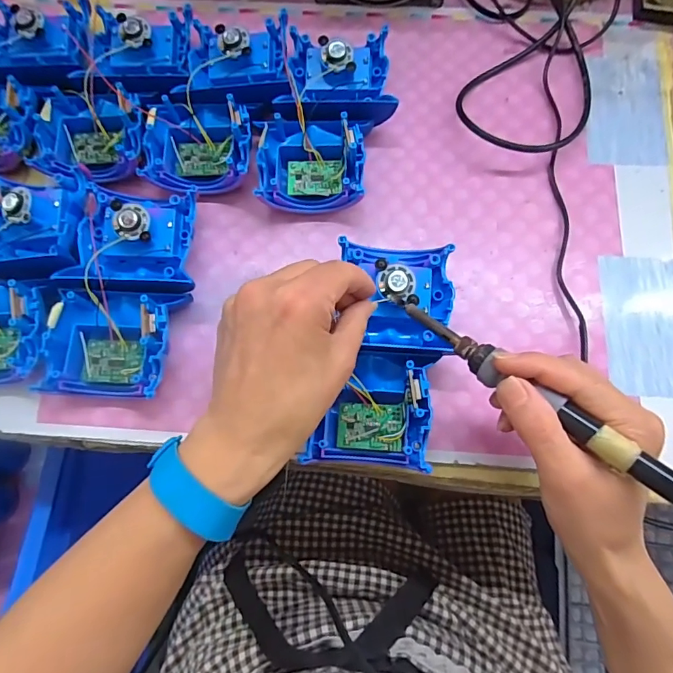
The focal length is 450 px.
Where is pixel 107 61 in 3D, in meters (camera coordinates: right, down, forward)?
(-0.197, -0.237, 0.389)

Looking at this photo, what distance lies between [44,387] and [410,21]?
43.4 centimetres

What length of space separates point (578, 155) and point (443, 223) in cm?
13.1

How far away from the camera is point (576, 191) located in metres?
0.36

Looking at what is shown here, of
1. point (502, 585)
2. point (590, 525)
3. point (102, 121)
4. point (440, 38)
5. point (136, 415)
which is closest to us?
point (590, 525)

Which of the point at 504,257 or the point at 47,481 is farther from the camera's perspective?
the point at 47,481

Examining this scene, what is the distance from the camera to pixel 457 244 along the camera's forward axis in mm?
356

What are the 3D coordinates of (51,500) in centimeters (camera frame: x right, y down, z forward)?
(-26.5, 15.2, 42.1)

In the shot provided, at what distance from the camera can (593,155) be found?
0.38 metres

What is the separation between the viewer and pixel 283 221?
1.207 ft

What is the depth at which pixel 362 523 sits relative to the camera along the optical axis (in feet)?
1.57

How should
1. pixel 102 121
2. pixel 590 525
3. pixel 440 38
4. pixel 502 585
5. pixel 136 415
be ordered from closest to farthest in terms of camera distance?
pixel 590 525
pixel 136 415
pixel 102 121
pixel 440 38
pixel 502 585

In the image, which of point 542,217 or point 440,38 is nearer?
point 542,217

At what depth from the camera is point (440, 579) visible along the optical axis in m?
0.46

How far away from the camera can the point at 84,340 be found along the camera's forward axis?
0.32m

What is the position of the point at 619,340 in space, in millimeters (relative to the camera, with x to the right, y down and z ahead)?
(208, 3, 329)

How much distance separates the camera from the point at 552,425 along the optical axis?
224mm

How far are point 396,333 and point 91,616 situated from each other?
9.36 inches

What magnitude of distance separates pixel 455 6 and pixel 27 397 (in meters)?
0.49

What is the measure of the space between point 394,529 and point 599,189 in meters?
0.37

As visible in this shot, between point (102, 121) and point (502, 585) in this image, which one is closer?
point (102, 121)

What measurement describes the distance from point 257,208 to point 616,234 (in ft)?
0.94

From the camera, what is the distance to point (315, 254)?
0.36 meters
